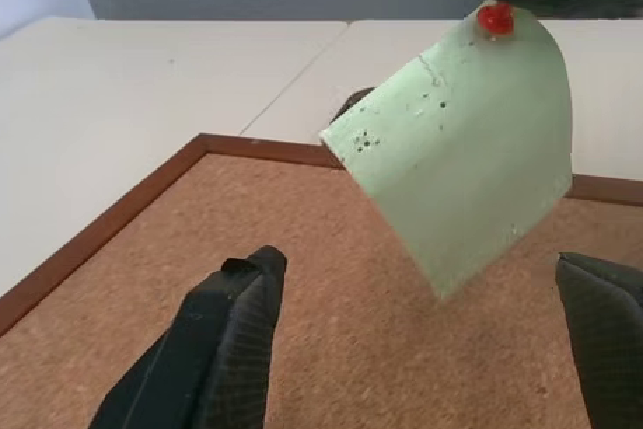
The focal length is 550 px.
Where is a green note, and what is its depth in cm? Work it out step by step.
Location: (465, 157)
Opposite edges: (382, 215), (567, 71)
Size in pixels = √((567 − 382)² + (215 − 71)²) = 234 px
Actual size ≈ 5.2 cm
Depth = focal length × actual size / size in pixels = 550 × 5.2 / 234 = 12.2 cm
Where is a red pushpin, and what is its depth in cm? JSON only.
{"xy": [493, 20], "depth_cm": 11.4}
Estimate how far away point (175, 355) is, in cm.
6.7
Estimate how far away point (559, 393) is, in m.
0.172
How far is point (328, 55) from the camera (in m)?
0.458
